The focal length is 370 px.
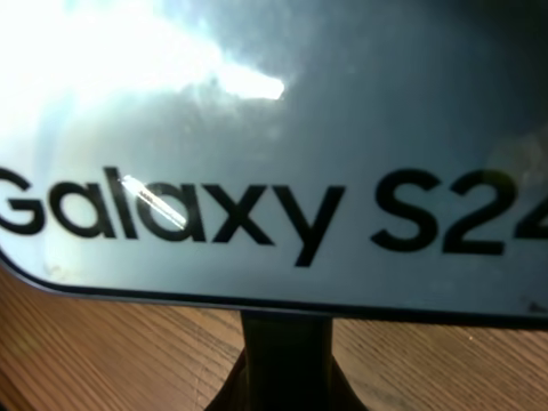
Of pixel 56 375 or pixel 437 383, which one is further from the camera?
pixel 56 375

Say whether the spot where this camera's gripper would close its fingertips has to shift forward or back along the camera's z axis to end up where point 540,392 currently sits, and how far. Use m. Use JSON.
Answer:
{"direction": "forward", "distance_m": 0.068}

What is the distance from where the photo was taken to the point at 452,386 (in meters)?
0.177

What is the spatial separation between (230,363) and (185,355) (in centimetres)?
3.1

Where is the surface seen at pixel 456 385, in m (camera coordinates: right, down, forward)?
(0.090, 0.089, 0.176)

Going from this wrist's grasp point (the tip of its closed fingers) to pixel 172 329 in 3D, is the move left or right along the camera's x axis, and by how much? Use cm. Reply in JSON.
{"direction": "left", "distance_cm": 6.9}

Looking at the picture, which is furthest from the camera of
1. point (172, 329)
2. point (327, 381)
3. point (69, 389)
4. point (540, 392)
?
point (69, 389)

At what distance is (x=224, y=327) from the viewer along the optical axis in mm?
224

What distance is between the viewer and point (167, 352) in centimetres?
23.9

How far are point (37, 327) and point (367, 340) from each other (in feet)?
0.792

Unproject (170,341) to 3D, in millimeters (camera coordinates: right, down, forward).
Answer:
(-65, 86, 238)

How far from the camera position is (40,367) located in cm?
27.9

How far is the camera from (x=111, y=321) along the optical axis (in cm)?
25.6

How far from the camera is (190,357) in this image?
23.2cm

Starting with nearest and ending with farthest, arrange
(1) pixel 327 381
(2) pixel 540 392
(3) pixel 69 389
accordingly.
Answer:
(1) pixel 327 381, (2) pixel 540 392, (3) pixel 69 389

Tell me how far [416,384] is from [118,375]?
190 millimetres

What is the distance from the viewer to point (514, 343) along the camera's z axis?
0.549 ft

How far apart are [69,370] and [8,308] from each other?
0.243 ft

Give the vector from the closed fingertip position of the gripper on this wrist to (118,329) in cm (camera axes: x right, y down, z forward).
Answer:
(-10.9, 4.9, 15.9)

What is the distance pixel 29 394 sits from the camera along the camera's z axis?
11.09 inches

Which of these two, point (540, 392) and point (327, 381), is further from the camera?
point (540, 392)

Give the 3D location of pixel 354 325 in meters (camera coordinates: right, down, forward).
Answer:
(0.043, 0.064, 0.196)

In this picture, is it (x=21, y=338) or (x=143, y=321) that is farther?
(x=21, y=338)

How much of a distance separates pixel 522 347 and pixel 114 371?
24.4 cm

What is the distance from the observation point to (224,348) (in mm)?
223

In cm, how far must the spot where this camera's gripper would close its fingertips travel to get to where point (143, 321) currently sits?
18.1
